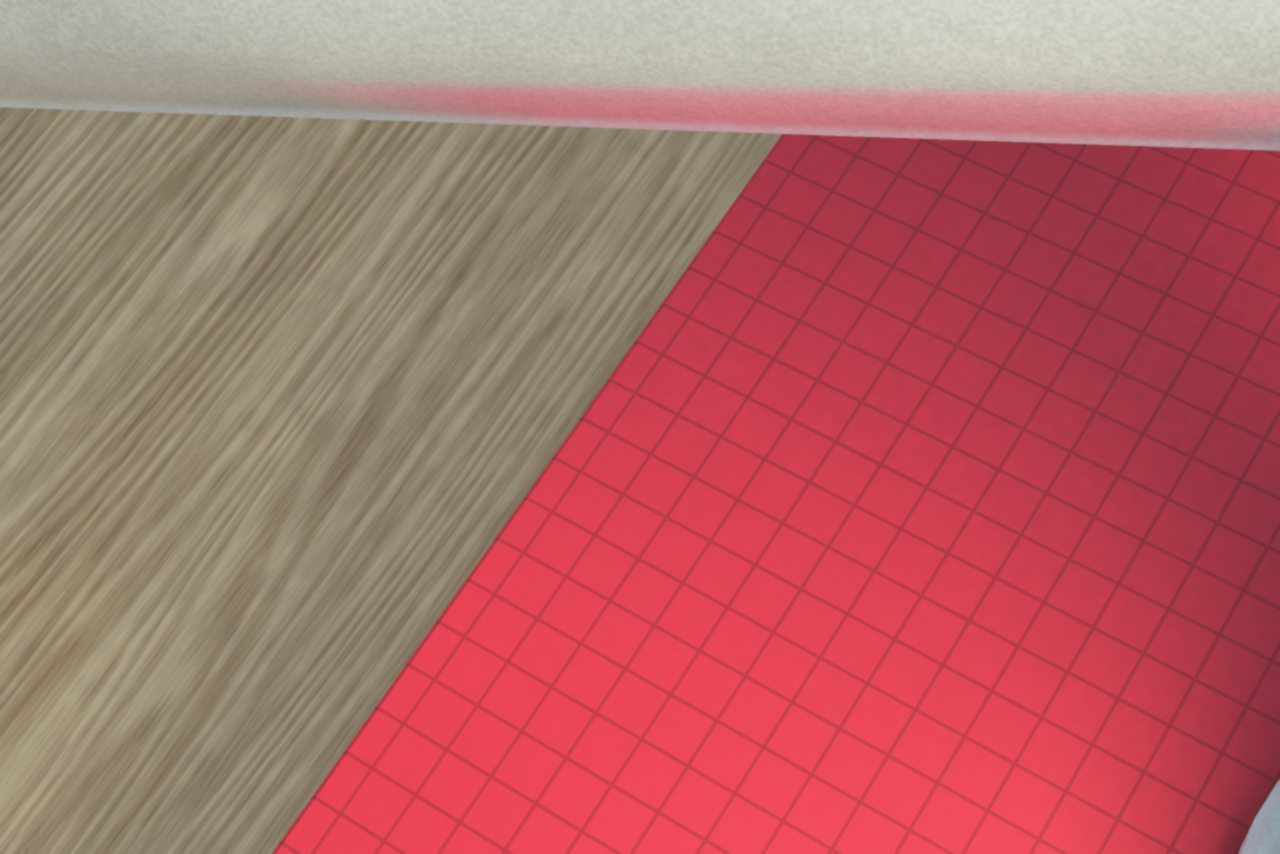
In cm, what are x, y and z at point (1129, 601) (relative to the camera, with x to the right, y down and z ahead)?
(14.7, 5.2, 62.6)

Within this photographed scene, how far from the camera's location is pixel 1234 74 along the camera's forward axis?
19.2cm

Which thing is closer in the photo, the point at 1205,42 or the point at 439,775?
the point at 1205,42

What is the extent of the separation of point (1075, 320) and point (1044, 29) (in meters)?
0.490

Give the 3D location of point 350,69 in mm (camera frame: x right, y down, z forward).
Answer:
(-31, -39, 226)

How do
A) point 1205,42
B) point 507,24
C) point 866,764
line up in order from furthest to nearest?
point 866,764 > point 507,24 > point 1205,42

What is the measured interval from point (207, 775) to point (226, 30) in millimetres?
1333

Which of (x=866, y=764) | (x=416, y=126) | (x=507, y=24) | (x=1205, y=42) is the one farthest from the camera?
(x=416, y=126)

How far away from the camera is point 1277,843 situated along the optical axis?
553mm

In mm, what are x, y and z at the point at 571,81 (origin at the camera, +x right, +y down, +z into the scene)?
(-7, -36, 219)

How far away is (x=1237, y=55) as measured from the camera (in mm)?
190

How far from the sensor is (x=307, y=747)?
149.9cm

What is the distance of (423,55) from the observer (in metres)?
0.219

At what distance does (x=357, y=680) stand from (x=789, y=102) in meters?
1.340

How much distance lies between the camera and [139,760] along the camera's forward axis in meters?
1.509

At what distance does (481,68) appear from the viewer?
220mm

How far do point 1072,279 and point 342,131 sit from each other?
1160 mm

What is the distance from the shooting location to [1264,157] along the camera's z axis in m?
0.693

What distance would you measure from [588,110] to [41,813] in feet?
4.517

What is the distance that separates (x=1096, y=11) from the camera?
19.1cm

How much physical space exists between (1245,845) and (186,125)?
1.386 meters

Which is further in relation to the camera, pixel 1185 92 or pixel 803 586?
pixel 803 586

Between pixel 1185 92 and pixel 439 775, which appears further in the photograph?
pixel 439 775
